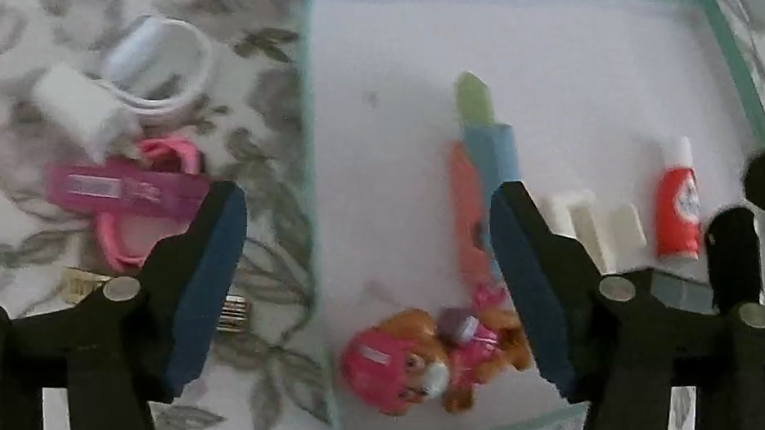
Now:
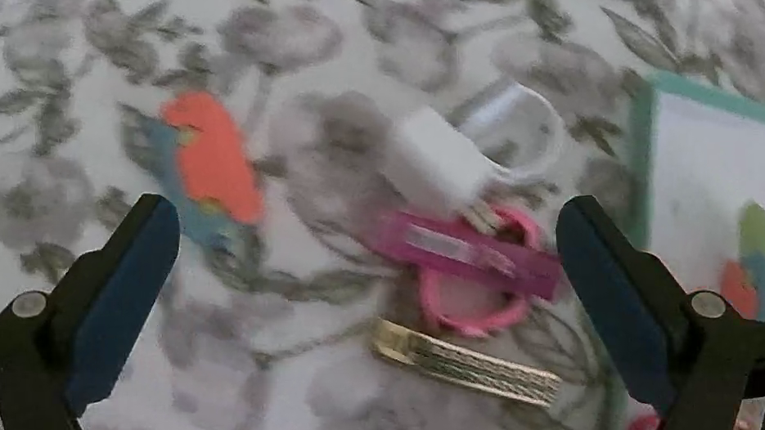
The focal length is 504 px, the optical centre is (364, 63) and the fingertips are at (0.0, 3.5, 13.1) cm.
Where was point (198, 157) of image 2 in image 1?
out of view
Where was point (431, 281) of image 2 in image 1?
[106, 224]
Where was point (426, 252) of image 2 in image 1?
[91, 196]
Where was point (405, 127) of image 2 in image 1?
[39, 90]
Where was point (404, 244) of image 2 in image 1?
[71, 195]
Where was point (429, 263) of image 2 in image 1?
[100, 207]
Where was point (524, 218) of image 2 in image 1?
[185, 145]
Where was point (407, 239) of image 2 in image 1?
[70, 189]
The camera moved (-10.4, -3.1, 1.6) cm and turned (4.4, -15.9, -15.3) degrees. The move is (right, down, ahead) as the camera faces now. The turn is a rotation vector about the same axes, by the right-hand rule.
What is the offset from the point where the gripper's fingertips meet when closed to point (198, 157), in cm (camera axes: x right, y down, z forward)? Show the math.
In image 1: out of view, so can't triangulate
Estimated depth ≈ 21.6 cm
Right of the camera ≈ -7.5 cm
Down from the camera ≈ 4.3 cm
Offset = (right, down, depth) − fingertips = (-7.5, 4.3, 21.6) − (0.0, 3.5, 13.1) = (-7.5, 0.8, 8.5) cm
Between the fingers? no
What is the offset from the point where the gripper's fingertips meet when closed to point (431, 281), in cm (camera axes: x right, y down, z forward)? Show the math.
In image 1: (106, 224)
Lens distortion: too large to triangulate
Estimated depth ≈ 19.9 cm
Right of the camera ≈ 2.9 cm
Down from the camera ≈ 9.3 cm
Offset = (right, down, depth) − fingertips = (2.9, 9.3, 19.9) − (0.0, 3.5, 13.1) = (2.9, 5.8, 6.8) cm
Between the fingers? no
